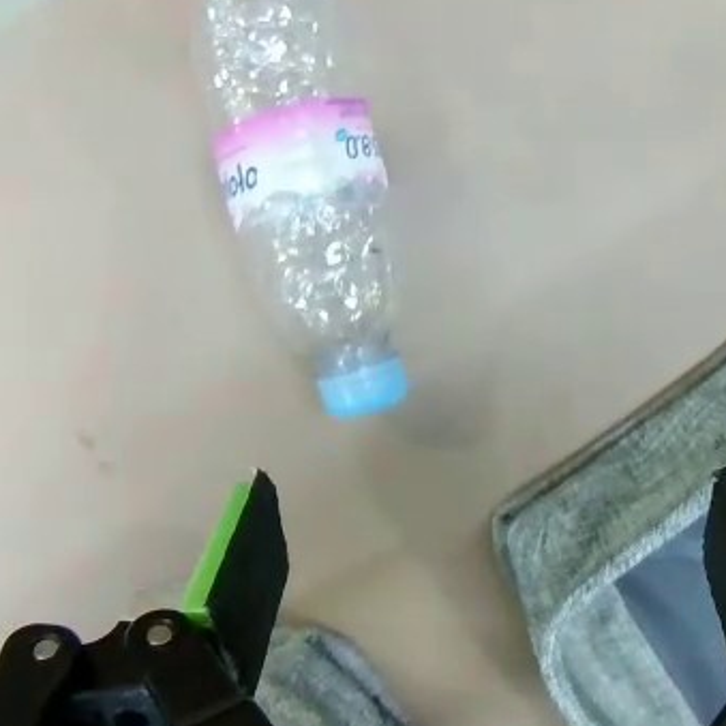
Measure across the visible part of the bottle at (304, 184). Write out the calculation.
Real size ≈ 5.6 cm
Edge pixels: (228, 206), (383, 163)
Size in the image = √((383 - 228)² + (206 - 163)²) = 161 px
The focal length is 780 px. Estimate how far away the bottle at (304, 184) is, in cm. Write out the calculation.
Distance = focal length × real size / size in the image = 780 × 5.6 / 161 = 27.1 cm
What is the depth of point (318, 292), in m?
0.26
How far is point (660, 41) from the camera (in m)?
0.31
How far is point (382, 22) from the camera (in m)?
0.30
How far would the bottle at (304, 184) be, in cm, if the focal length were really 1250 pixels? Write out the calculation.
Distance = focal length × real size / size in the image = 1250 × 5.6 / 161 = 43.5 cm
